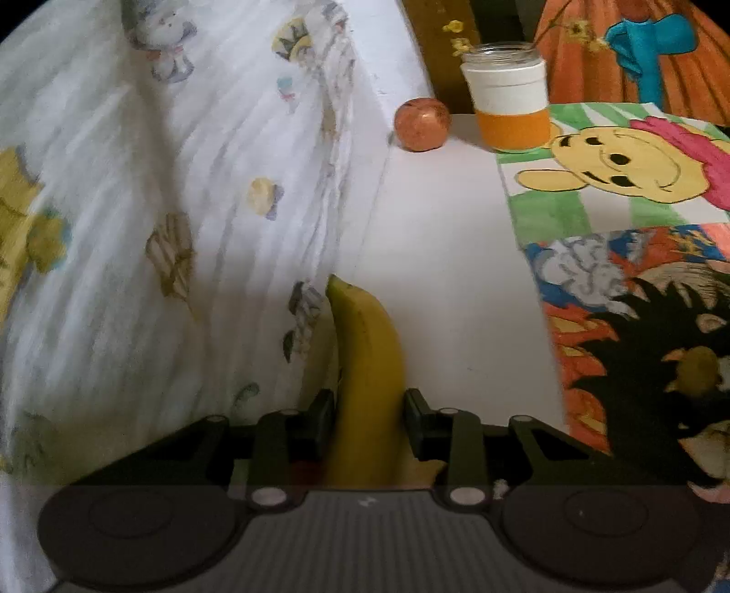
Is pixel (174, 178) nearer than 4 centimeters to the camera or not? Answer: no
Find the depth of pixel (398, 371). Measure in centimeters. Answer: ~15.0 centimeters
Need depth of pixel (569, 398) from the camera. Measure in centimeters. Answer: ~14.0 centimeters
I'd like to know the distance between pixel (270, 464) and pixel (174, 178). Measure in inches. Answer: ~3.4 inches
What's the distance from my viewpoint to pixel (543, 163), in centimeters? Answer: ~26.3 centimeters
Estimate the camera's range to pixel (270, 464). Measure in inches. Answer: ~2.9 inches
